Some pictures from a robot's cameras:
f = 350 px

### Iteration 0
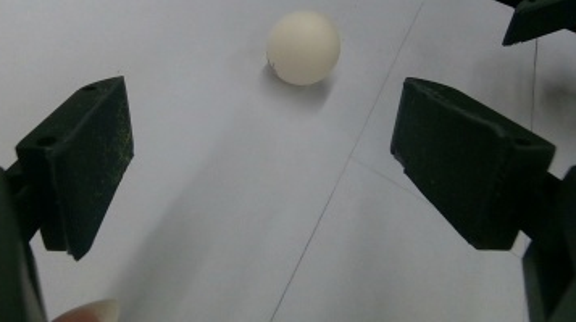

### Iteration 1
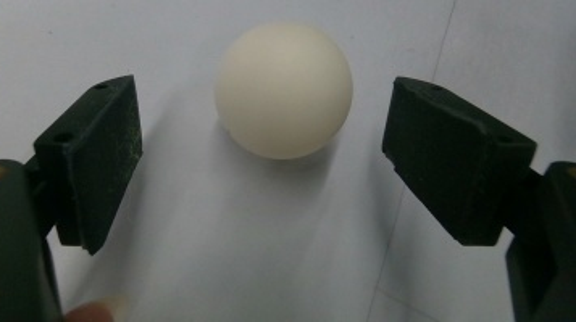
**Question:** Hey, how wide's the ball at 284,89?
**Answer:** It's about 3.7 cm across.

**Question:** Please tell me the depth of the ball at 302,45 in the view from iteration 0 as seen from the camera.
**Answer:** Roughly 17.4 cm.

